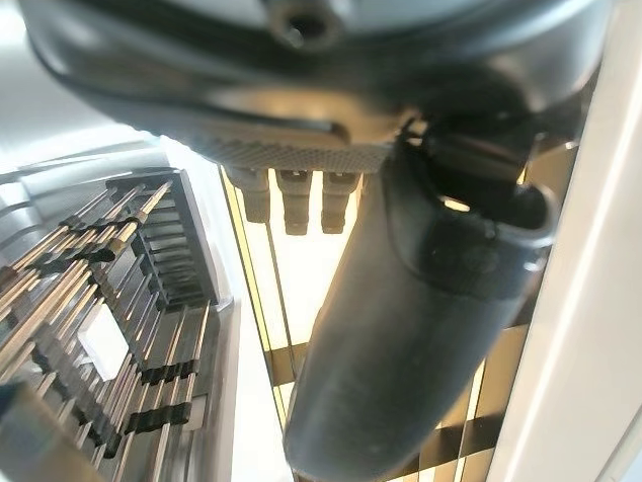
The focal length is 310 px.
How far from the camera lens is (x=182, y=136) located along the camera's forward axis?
0.065m

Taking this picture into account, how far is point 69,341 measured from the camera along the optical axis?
26.8 centimetres

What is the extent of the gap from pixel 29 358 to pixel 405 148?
303 millimetres

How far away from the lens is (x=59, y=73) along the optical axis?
0.170 feet

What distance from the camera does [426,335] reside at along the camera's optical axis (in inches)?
2.26

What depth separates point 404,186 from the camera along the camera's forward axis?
53 mm

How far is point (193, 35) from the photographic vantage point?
4.5cm

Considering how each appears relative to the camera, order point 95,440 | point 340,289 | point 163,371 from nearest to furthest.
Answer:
1. point 340,289
2. point 95,440
3. point 163,371

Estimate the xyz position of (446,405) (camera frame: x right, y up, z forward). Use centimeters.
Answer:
(2.8, -3.7, 6.7)

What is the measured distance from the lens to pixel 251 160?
76 mm

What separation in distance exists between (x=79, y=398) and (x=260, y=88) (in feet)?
1.082

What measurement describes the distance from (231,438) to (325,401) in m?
0.333

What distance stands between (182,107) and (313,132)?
0.022m

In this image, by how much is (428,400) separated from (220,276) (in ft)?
1.585

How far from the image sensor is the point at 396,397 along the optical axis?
0.213 ft

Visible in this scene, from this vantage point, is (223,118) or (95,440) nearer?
(223,118)

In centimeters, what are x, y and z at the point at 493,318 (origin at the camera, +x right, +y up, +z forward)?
(3.2, -1.5, 5.5)

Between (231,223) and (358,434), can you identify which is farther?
(231,223)

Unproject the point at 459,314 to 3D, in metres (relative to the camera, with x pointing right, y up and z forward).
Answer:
(0.025, -0.014, 0.055)

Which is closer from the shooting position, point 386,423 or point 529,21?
point 529,21

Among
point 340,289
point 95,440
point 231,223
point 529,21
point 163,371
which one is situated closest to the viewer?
point 529,21

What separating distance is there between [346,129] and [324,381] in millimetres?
55

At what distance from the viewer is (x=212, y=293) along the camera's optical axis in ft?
1.658
